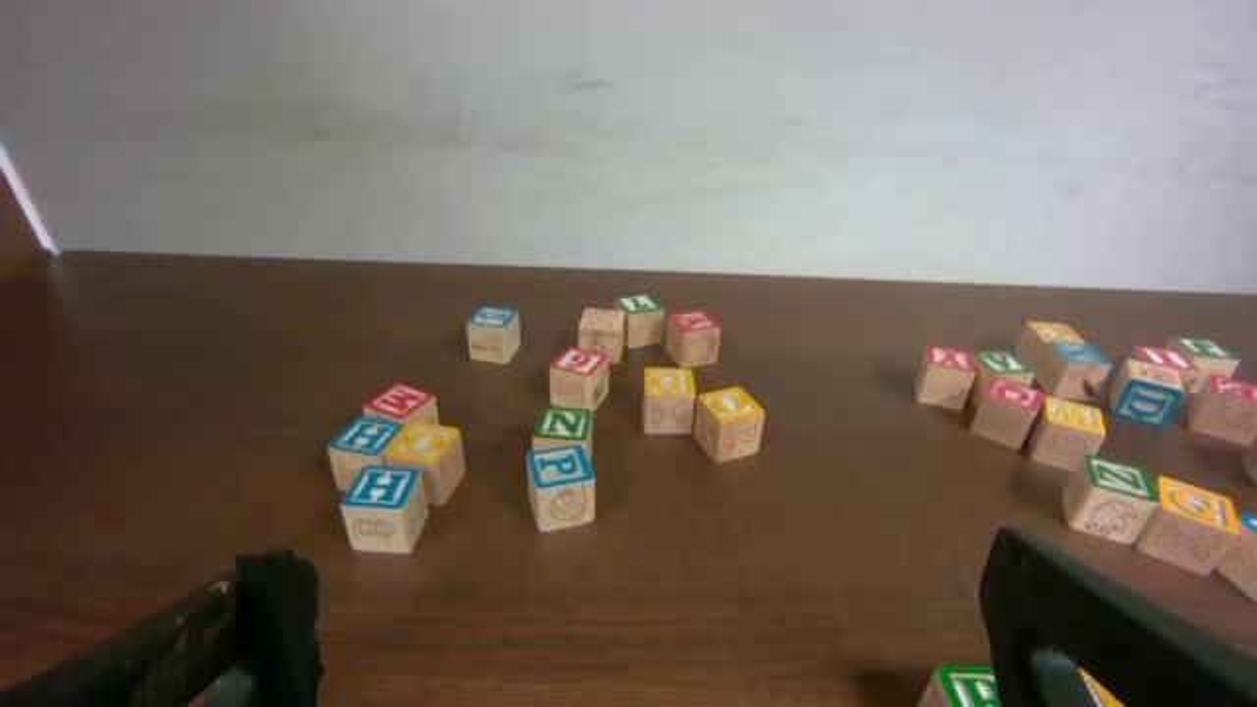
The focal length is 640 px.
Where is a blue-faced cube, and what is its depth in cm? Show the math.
Pixel: (382, 503)
Opposite edges: (342, 506), (426, 512)
Span in the image = sqrt((426 - 342)^2 + (512 - 506)^2) = 84 px
True span: about 4.0 cm
Depth = focal length * true span / span in the image = 640 * 4.0 / 84 = 30.5 cm
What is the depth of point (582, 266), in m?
0.625
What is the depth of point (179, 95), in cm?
54.7
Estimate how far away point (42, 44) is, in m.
0.528
